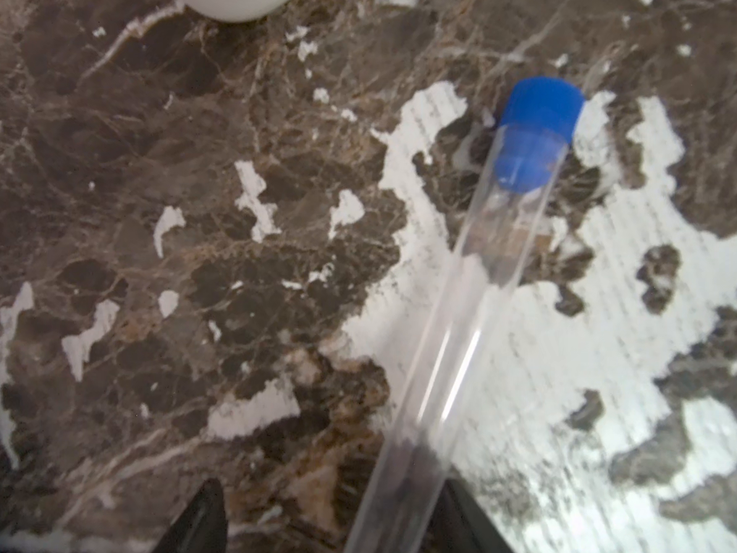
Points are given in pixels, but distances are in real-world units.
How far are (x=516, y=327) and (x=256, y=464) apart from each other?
7.0cm

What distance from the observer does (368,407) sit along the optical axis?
10.2cm

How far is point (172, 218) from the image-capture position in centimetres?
10.5

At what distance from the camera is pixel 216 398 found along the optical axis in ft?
0.337

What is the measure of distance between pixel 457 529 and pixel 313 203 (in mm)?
73

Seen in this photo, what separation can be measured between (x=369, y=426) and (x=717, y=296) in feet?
0.274

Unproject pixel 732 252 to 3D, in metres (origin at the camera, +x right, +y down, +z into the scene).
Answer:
(0.081, -0.005, 0.102)

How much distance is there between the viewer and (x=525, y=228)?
0.101 meters

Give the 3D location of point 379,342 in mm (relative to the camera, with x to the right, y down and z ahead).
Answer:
(2, 15, 103)

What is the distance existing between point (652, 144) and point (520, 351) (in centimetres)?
5.5

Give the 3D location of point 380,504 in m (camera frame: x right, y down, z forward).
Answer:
(0.002, 0.048, 0.096)

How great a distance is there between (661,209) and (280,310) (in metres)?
0.092

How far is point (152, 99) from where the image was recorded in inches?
4.17

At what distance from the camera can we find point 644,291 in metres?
0.102

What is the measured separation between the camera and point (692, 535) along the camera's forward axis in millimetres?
100

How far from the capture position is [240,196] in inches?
4.12

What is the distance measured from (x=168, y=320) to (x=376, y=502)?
6.5 centimetres

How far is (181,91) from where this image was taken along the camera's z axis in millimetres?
106
